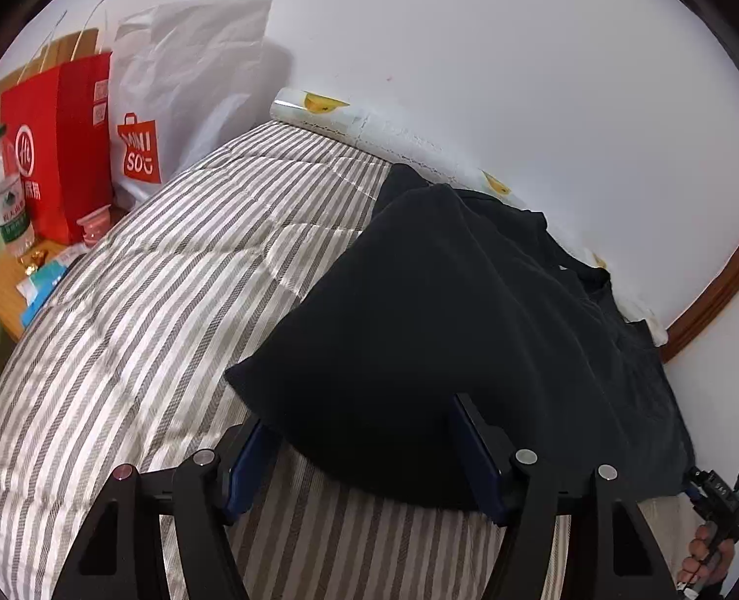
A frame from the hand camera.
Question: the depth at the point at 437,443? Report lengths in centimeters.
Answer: 11.1 cm

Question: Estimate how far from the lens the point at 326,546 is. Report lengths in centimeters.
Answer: 8.5 cm

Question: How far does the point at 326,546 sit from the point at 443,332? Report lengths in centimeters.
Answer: 10.5 cm

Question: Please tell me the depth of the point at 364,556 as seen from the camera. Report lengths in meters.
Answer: 0.086 m

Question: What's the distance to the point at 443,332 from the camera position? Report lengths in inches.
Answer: 5.3 in

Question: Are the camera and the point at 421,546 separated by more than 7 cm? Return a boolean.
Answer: true

